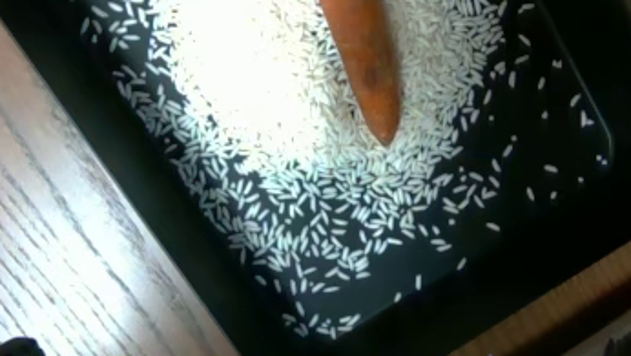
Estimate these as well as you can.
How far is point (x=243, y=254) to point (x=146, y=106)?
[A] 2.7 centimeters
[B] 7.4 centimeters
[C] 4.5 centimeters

B

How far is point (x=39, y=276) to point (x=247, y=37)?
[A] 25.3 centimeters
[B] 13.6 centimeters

B

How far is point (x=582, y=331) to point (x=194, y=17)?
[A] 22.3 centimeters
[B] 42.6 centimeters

A

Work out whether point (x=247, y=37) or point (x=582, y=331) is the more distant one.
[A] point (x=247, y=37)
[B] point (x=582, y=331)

B

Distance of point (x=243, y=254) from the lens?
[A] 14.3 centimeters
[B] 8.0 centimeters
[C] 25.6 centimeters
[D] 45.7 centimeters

C

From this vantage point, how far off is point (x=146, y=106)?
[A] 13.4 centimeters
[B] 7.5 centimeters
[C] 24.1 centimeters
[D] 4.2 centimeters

C

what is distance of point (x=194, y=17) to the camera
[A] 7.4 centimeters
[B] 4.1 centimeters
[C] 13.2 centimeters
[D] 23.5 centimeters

D

